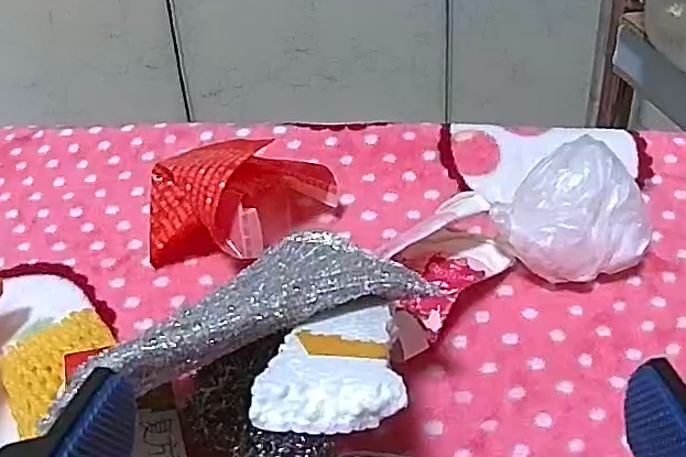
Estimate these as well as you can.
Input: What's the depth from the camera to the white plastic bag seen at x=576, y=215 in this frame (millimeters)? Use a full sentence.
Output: The camera sees the white plastic bag seen at x=576, y=215 at a depth of 277 millimeters.
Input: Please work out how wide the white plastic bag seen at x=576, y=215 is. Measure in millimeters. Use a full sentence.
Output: A grasp on the white plastic bag seen at x=576, y=215 requires a jaw opening of about 60 millimeters.
